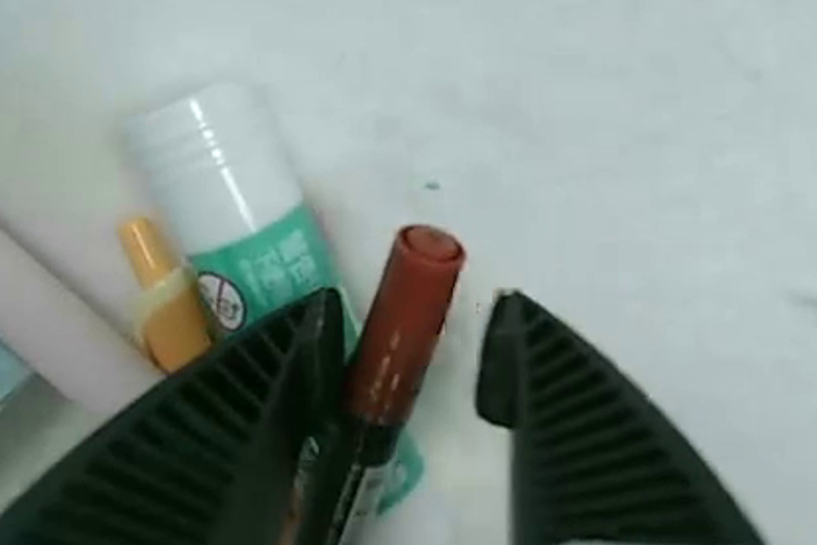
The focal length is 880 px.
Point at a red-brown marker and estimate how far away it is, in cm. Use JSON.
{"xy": [402, 325], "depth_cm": 12.2}
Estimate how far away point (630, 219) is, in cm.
13.9
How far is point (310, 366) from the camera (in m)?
0.117
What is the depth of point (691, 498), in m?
0.089
